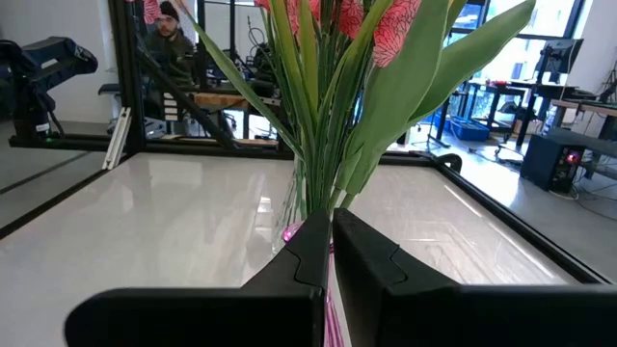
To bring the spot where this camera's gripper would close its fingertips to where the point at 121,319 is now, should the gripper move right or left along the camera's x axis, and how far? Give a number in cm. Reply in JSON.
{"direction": "left", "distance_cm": 3.1}

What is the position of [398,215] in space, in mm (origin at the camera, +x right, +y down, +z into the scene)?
(154, 72, 535)

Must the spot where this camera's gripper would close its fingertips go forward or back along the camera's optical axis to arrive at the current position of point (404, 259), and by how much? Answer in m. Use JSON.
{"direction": "back", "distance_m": 0.040}

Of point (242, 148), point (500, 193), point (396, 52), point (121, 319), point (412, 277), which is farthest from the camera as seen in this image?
point (500, 193)

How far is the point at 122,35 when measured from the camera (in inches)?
26.53

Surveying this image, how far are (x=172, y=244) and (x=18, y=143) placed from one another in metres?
0.63

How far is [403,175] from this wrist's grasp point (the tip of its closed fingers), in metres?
0.65

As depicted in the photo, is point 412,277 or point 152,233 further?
point 152,233

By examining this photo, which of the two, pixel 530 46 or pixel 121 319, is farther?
pixel 530 46

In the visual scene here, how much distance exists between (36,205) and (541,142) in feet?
13.28

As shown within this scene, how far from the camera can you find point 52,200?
1.684 ft

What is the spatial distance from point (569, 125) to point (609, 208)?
1261mm

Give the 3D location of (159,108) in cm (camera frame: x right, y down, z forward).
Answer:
(-38.6, -16.7, 80.1)

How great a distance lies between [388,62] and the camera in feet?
0.42

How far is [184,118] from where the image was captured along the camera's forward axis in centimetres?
81.4

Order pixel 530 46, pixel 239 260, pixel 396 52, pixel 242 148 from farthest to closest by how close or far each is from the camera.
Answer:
pixel 530 46 > pixel 242 148 > pixel 239 260 > pixel 396 52

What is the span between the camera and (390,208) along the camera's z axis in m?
0.56

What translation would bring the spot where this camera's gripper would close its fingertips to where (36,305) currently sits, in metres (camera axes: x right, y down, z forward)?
(-0.283, 0.113, 0.199)

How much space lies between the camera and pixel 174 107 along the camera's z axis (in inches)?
31.24

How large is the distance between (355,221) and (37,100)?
0.83m

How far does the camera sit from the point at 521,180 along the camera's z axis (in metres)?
3.36

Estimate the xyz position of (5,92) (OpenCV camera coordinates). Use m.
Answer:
(-0.575, -0.154, 0.585)

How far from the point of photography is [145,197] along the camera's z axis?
54.4 centimetres

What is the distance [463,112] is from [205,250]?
18.450ft

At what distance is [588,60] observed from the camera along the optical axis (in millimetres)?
3522

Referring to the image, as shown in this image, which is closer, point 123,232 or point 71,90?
point 123,232

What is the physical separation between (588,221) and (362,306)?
3434 millimetres
